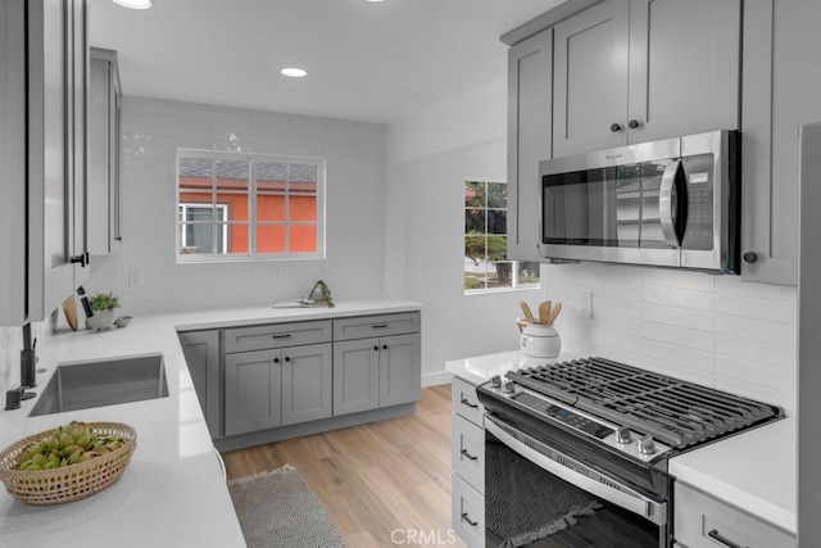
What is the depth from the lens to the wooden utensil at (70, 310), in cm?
304.7
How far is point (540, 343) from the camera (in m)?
2.31
